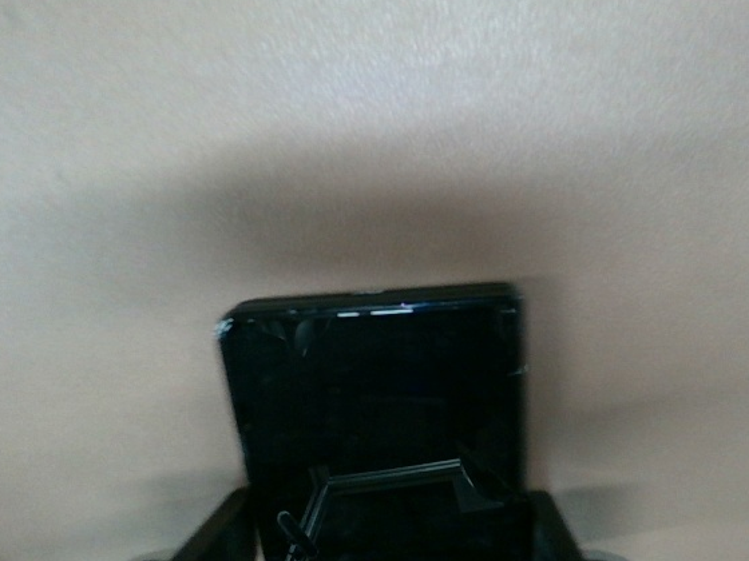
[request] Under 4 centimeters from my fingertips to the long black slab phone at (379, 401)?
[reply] No
